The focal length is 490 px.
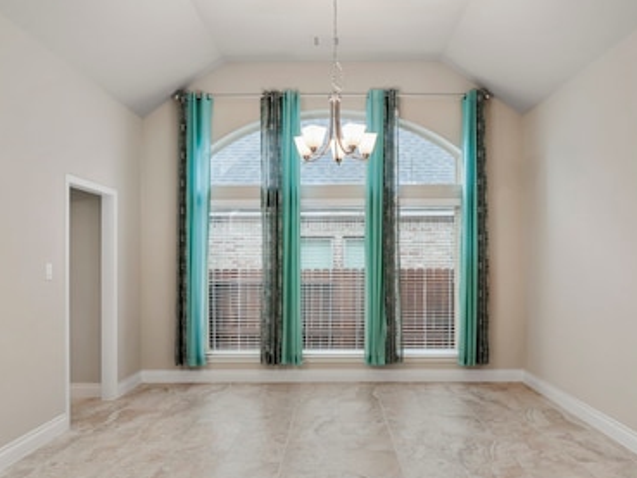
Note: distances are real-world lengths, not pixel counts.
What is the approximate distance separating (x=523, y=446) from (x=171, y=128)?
462 centimetres

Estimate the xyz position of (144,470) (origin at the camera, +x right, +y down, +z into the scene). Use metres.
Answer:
(-1.10, 1.47, 3.06)

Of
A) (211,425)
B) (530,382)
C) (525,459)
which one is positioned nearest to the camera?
(525,459)

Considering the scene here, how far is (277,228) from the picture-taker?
17.5 ft

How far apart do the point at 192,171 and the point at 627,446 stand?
4.63 m

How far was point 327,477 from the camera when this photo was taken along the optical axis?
291cm

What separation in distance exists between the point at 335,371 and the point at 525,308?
7.20 ft

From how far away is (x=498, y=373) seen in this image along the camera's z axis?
531 cm

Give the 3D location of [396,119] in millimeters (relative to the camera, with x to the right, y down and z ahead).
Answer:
(853, -1289, 5438)

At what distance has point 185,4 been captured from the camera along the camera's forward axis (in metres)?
4.25

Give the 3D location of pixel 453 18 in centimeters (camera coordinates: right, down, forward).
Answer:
(123, -200, 458)

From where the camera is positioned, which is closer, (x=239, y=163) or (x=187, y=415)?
(x=187, y=415)

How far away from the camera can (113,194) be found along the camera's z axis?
188 inches

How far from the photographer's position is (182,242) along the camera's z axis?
536cm

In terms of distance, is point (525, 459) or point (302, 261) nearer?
point (525, 459)

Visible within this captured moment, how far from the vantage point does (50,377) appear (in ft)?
12.1

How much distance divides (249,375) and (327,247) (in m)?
1.66

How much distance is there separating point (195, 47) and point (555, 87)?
11.3ft

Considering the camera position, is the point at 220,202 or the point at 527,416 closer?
the point at 527,416

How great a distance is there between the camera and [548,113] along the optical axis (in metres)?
4.81

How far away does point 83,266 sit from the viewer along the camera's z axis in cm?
493

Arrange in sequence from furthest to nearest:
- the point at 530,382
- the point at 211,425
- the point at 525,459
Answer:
the point at 530,382 → the point at 211,425 → the point at 525,459

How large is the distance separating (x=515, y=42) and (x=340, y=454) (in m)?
3.71
